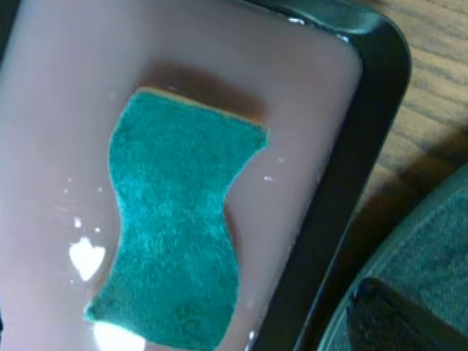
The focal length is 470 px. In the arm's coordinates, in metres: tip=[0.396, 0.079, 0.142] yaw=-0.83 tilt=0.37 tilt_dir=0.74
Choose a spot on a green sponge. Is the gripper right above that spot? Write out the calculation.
Green sponge: pixel (182, 149)
Spot straight below the gripper: (172, 187)
Offset right in the image ≈ 0.005 m
Offset up in the image ≈ 0.017 m
Image right, in the arm's axes = (cos(yaw), sin(yaw)) = (cos(-0.83), sin(-0.83)) = (0.675, -0.738)
Image up, in the arm's axes = (-sin(yaw), cos(yaw)) = (0.738, 0.675)
Move = offset right * image right + offset up * image up = 0.005 * (0.675, -0.738) + 0.017 * (0.738, 0.675) = (0.016, 0.008) m
New position = tip + move = (0.396, 0.079) + (0.016, 0.008) = (0.412, 0.087) m
Distance to move = sqrt(0.016^2 + 0.008^2) = 0.018 m
Lined up (within 0.02 m)? 0.018 < 0.02, so yes
